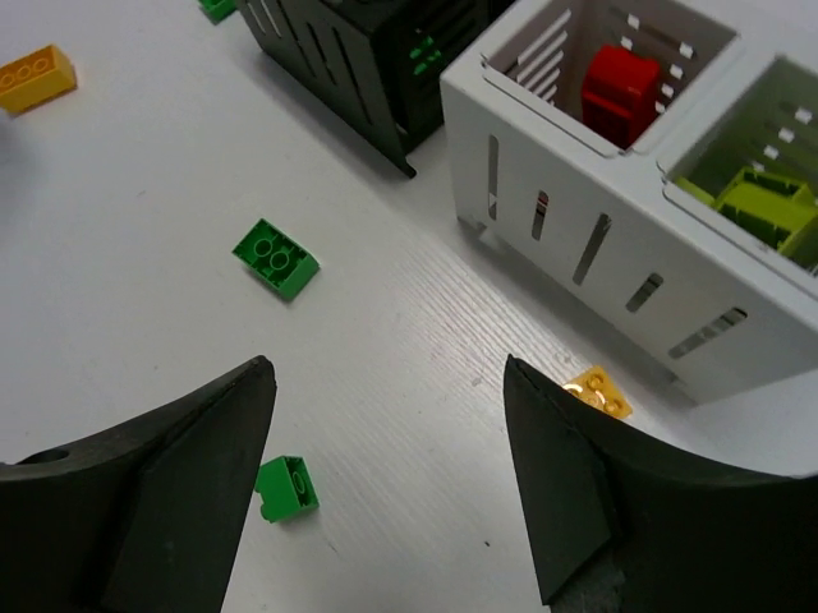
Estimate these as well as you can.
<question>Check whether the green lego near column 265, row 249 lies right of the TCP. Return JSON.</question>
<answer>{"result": false}</answer>
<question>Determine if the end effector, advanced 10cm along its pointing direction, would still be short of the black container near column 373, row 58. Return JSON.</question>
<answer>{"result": true}</answer>
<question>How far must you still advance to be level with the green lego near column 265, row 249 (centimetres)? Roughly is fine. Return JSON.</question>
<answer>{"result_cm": 17}</answer>
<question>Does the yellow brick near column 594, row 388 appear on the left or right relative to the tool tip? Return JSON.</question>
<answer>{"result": "right"}</answer>
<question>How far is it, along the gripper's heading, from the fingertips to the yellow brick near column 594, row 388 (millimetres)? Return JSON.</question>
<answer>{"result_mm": 61}</answer>
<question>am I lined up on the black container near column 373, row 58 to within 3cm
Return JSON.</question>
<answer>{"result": true}</answer>
